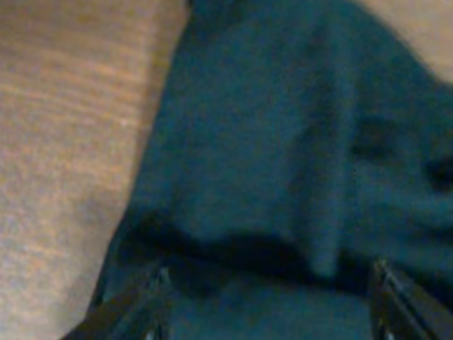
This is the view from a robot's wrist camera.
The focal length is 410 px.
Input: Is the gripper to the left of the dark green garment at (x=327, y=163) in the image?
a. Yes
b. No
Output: a
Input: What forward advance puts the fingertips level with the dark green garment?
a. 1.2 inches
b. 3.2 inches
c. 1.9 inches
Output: b
